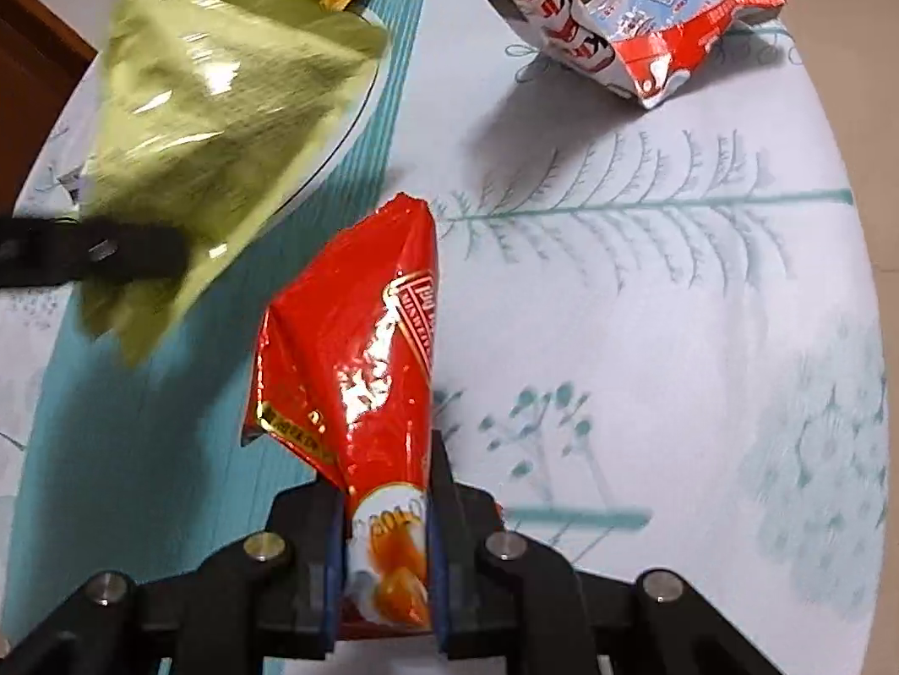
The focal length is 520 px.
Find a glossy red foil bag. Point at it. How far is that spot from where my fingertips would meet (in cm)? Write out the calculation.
Where the fingertips would meet: pixel (385, 453), depth ≈ 12.9 cm
Glossy red foil bag: pixel (339, 390), depth ≈ 9.2 cm
Ahead = object depth − fingertip depth = 9.2 − 12.9 = -3.7 cm
Right of the fingertips ≈ -0.9 cm
Down from the fingertips ≈ -2.2 cm
Distance = √(ahead² + right² + down²) = √((-3.7)² + (-0.9)² + (-2.2)²) = 4.4 cm
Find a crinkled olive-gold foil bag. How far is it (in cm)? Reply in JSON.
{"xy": [231, 80], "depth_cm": 14.2}
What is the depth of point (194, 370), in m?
0.21
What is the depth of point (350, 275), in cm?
10.1
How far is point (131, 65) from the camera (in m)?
0.15
